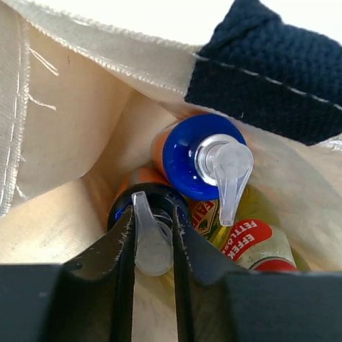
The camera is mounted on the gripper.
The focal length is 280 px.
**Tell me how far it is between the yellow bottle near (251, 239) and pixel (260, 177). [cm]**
about 8.3 cm

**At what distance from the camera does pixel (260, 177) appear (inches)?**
about 9.0 in

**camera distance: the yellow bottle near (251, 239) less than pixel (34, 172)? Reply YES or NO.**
NO

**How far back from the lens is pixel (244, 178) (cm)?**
about 13.7 cm

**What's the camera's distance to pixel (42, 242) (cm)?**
about 13.4 cm

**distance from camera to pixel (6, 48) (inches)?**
about 2.8 in

